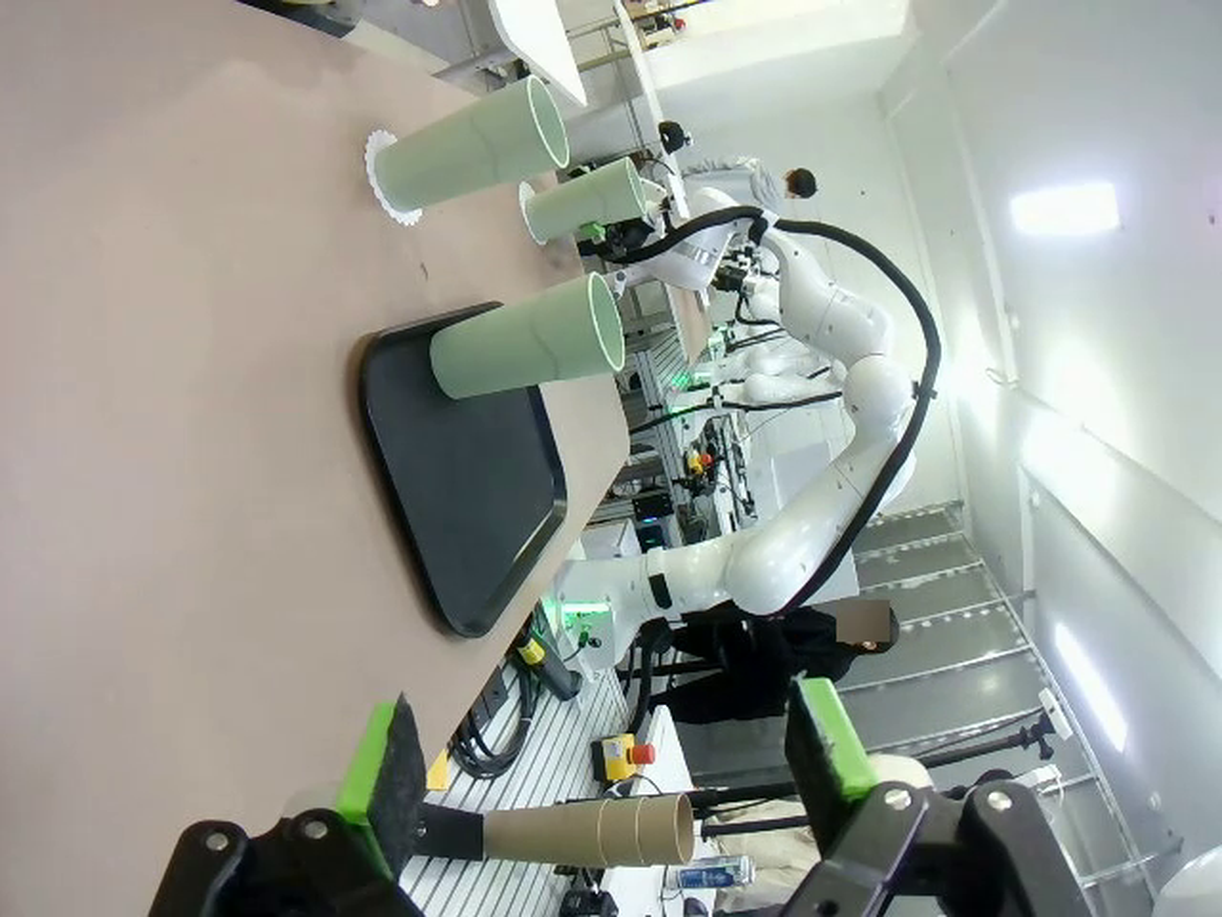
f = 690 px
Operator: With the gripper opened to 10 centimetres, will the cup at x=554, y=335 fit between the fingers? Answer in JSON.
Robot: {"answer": true}
